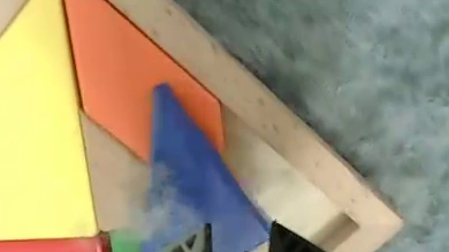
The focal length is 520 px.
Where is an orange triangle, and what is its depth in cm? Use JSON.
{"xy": [127, 66], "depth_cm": 12.3}
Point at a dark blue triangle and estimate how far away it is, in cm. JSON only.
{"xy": [189, 174], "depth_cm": 13.4}
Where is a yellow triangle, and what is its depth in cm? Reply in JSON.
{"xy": [7, 145], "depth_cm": 13.1}
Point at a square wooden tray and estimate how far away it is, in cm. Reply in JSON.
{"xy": [299, 139], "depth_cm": 13.6}
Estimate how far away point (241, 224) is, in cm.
13.9
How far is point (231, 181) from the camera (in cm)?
13.6
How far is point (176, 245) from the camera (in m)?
0.113
